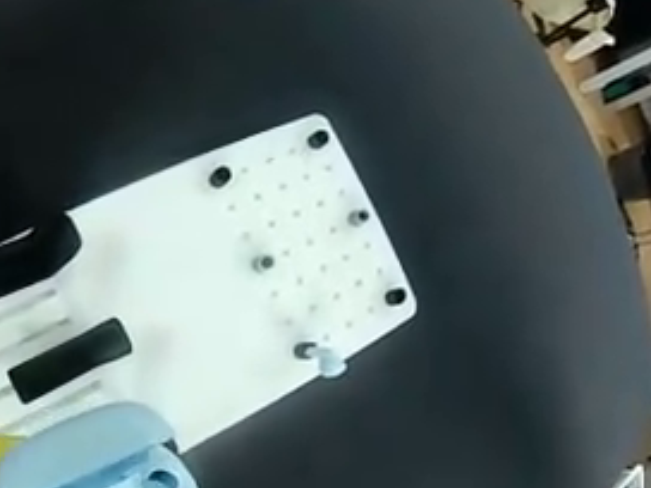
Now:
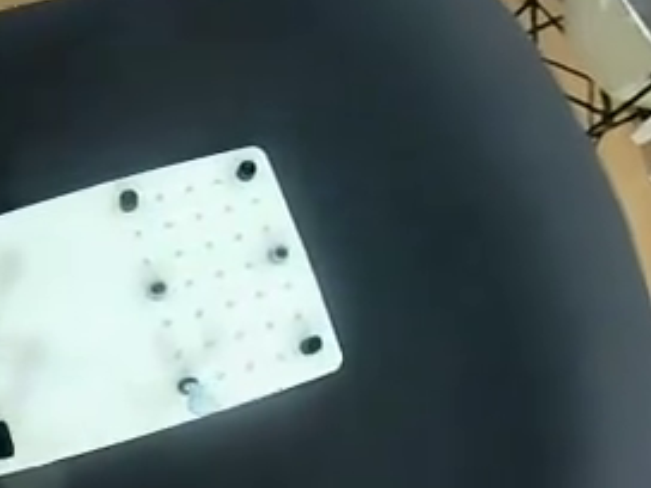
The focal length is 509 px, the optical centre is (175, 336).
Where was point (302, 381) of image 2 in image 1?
[389, 330]
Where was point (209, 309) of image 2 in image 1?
[307, 276]
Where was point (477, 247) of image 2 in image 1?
[499, 193]
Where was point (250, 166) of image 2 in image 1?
[321, 133]
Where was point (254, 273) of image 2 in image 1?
[339, 237]
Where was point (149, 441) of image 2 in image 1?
[270, 410]
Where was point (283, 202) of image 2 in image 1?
[351, 166]
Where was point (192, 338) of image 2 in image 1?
[298, 304]
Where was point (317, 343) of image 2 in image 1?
[400, 294]
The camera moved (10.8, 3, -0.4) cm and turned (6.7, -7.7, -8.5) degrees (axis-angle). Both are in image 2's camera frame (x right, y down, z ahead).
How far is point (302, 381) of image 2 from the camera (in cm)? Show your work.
Match in image 1: (389, 330)
Lens distortion: too large to triangulate
Estimated depth ≈ 30.5 cm
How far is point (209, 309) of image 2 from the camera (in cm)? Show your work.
Match in image 1: (307, 276)
Lens distortion: small
Without the rotation = (307, 276) rotated by (-6.7, 7.7, 8.5) degrees = (385, 360)
Shift in x = 385 - 209 = 176 px
Pixels from centre = 385 - 175 = 210 px
Depth = (focal length * move right - pixels from centre * move ahead) / shift = (509 * 10.8 - 210 * (-0.4)) / 176 = (5497.2 - (-84)) / 176 = 5581.2 / 176 = 31.7 cm
